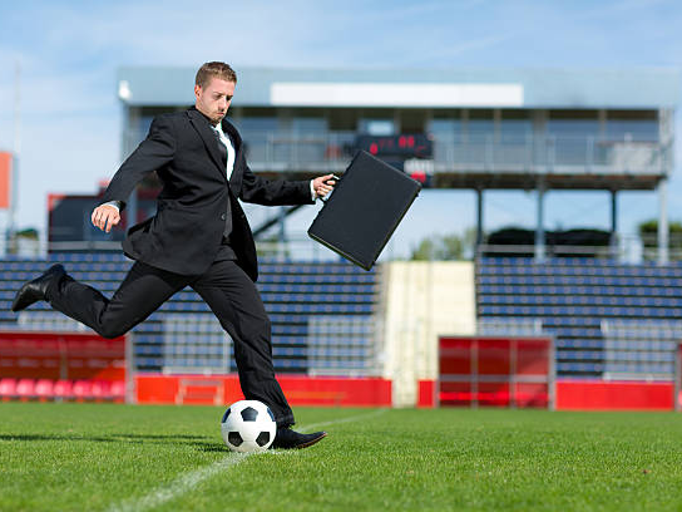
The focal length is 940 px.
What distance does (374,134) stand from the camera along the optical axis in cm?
3122

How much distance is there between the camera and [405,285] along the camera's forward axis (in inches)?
1230

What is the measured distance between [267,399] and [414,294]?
24.8 m

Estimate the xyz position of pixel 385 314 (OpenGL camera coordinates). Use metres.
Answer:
(1.36, -1.79, -28.87)

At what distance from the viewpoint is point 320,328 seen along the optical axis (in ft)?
85.1

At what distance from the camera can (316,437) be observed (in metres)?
6.32

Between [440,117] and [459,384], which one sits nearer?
[459,384]

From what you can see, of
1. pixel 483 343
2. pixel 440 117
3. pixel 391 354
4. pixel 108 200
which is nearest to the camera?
pixel 108 200

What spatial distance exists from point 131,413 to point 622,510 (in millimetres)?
11838

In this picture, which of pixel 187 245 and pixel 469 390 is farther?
pixel 469 390

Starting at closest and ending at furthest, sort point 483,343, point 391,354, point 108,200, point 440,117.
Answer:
point 108,200 → point 483,343 → point 391,354 → point 440,117

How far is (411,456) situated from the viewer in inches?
233

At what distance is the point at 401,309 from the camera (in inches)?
1157

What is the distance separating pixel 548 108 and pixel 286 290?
13.0 meters

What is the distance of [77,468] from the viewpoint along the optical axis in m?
4.78

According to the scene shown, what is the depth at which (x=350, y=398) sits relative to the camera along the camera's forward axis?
878 inches

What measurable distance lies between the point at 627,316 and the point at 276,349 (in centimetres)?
1008

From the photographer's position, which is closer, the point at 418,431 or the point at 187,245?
the point at 187,245

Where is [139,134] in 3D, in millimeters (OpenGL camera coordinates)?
(-7528, 4528, -35406)

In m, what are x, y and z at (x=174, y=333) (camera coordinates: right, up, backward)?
(-4.56, -2.12, -25.97)

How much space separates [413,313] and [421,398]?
6.51 meters

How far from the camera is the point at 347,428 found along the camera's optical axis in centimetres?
980

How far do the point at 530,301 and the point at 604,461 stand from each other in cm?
2246
